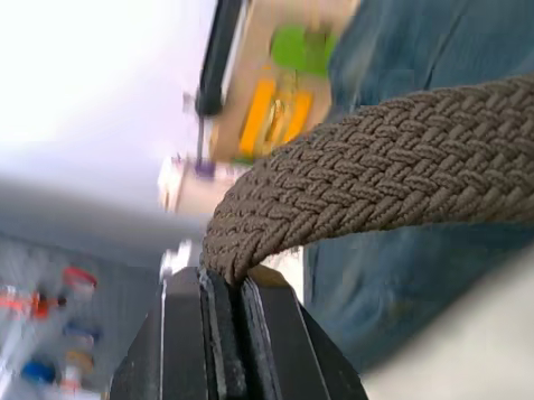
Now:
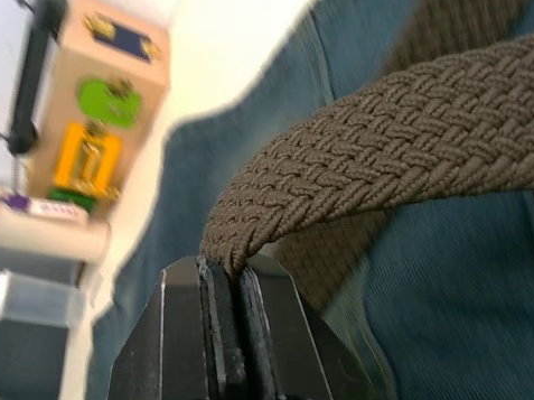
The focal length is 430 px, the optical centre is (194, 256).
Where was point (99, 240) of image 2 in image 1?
hidden
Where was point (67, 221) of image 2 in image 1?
hidden
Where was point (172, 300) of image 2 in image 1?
on the gripper
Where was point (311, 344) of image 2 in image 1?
on the gripper
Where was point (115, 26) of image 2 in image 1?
out of view
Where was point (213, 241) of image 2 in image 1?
on the gripper
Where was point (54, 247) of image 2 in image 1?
hidden
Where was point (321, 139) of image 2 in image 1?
on the gripper
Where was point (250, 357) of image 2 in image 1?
on the gripper
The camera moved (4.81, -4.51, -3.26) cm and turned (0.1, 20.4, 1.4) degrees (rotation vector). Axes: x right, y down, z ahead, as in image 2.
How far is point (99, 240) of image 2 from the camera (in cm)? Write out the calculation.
Match in image 1: hidden, so can't triangulate
Estimated depth ≈ 65.7 cm
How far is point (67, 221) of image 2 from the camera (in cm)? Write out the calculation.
Match in image 1: hidden, so can't triangulate
Estimated depth ≈ 65.0 cm
